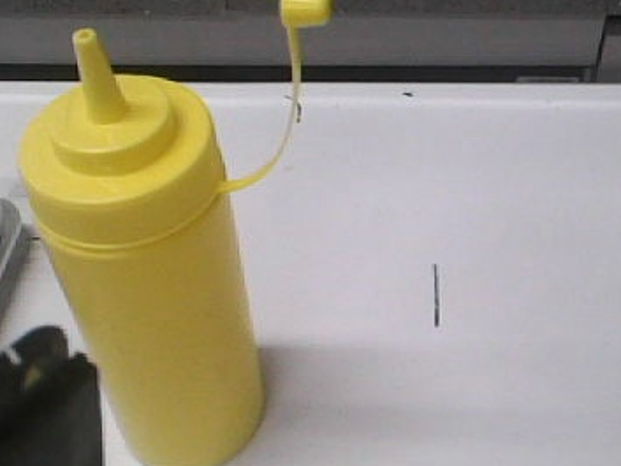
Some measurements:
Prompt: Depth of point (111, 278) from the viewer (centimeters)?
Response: 27.4 centimeters.

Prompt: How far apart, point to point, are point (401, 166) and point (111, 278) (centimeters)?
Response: 24.8 centimeters.

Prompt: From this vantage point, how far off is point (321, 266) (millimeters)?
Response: 443 millimeters.

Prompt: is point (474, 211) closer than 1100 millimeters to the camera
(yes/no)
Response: Yes.

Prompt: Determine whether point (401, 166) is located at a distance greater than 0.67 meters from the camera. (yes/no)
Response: No.

